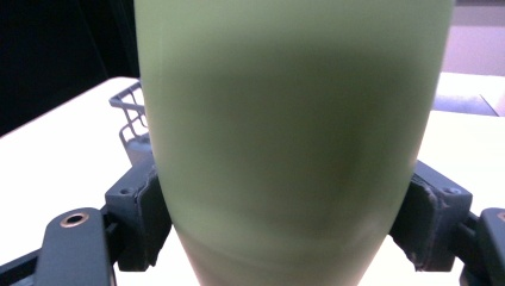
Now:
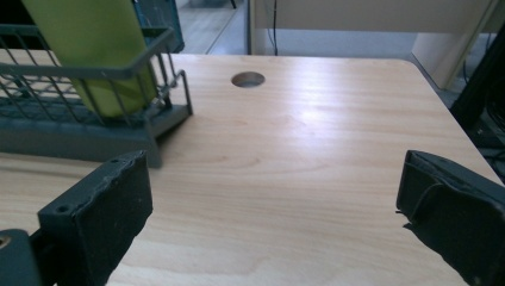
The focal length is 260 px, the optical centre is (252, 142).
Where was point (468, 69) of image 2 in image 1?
out of view
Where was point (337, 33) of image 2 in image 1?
hidden
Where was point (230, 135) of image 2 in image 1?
hidden
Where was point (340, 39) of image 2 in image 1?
hidden
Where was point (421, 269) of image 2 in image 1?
out of view
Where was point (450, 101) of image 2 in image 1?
out of view
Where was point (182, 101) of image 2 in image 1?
hidden
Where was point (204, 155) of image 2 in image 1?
hidden
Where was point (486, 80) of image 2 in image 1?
out of view
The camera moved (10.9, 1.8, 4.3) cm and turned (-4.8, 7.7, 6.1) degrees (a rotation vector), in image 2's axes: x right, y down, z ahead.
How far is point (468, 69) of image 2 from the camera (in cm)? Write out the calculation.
Same point in image 1: out of view, so can't triangulate
Depth by eye ≈ 165.8 cm
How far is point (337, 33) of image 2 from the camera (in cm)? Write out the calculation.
Same point in image 1: hidden, so can't triangulate
Depth by eye ≈ 236.8 cm
